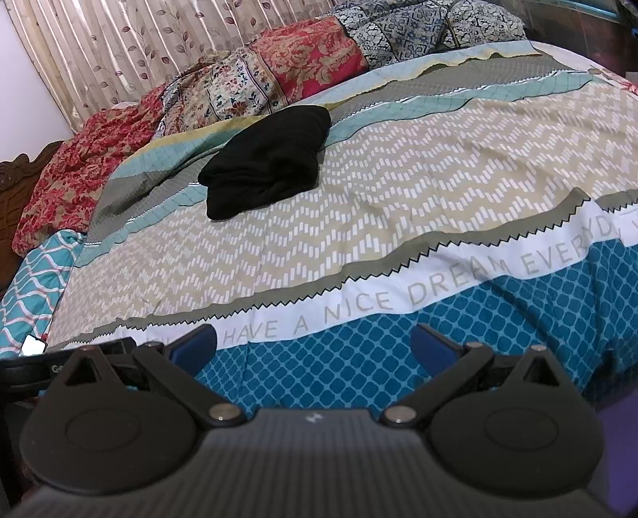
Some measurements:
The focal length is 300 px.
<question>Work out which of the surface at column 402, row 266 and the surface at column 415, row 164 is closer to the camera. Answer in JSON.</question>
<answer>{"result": "surface at column 402, row 266"}</answer>
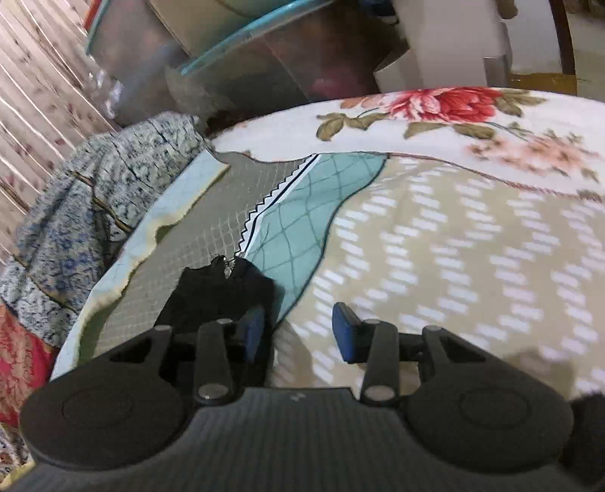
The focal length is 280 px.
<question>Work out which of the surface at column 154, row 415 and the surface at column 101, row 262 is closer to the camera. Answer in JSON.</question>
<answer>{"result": "surface at column 154, row 415"}</answer>
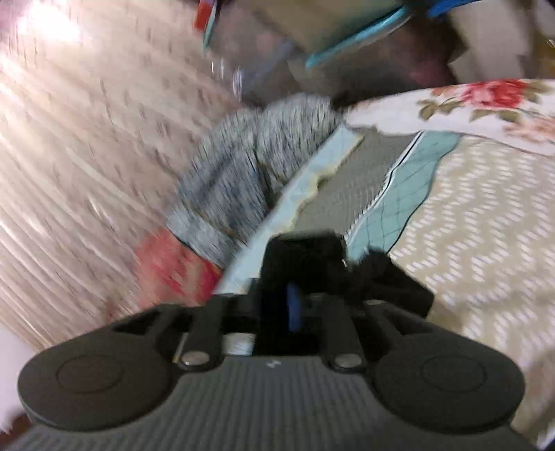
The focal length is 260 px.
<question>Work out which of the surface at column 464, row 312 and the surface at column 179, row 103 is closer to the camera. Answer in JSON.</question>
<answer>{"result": "surface at column 464, row 312"}</answer>
